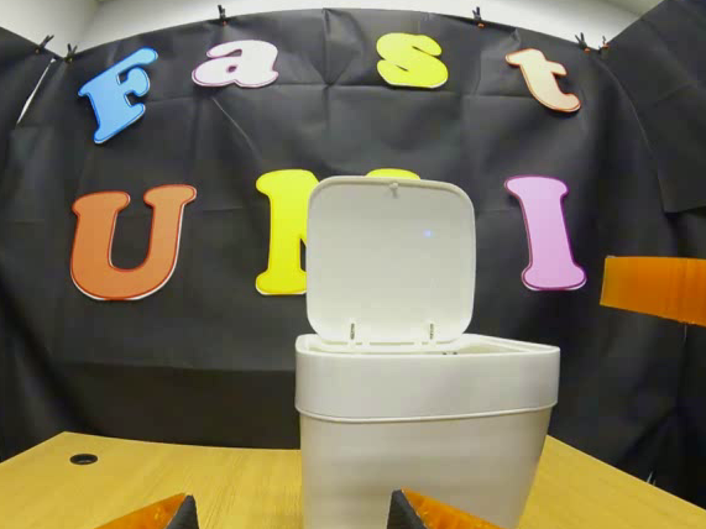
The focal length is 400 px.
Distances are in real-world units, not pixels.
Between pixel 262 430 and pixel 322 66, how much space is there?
98.2cm

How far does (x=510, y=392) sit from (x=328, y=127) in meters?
0.794

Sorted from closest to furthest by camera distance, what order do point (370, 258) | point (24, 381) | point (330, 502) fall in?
point (330, 502)
point (370, 258)
point (24, 381)

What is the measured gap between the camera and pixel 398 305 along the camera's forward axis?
42.6 centimetres

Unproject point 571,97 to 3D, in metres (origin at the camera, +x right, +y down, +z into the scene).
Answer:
(0.617, -0.557, 0.882)

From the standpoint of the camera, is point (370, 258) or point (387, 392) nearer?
point (387, 392)

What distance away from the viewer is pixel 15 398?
597 millimetres

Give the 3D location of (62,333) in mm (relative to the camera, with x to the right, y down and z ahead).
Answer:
(-611, 139, 659)

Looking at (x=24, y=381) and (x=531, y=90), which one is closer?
(x=24, y=381)

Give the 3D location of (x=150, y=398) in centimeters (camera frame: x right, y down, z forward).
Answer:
(-39.5, 28.8, 65.4)

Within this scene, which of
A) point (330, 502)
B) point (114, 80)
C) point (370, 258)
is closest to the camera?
point (330, 502)

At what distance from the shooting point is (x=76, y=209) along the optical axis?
0.737 metres

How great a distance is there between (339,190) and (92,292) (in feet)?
2.027

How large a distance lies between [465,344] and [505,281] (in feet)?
1.580

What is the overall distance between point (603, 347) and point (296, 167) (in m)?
0.799

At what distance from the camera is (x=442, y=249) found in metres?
0.430

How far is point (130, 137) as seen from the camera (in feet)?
2.626

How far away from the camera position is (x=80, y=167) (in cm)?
76.3

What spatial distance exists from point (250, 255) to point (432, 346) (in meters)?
0.473

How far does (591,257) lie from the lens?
0.777 m

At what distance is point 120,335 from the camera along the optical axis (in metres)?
0.680

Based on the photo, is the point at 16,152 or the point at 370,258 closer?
the point at 370,258

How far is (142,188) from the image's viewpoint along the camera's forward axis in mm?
777
